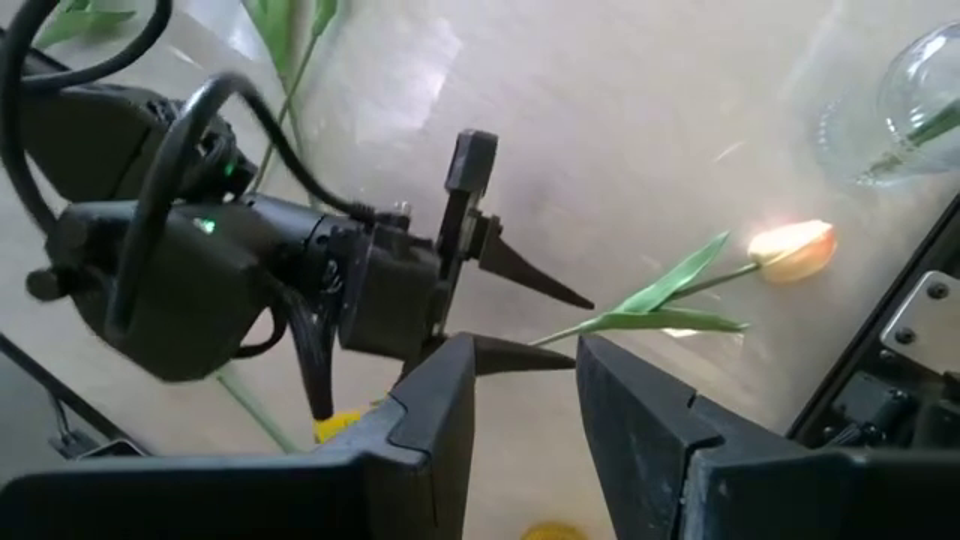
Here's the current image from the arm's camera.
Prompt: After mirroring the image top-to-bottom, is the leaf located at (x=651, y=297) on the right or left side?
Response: right

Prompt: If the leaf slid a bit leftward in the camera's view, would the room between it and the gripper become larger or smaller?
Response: smaller

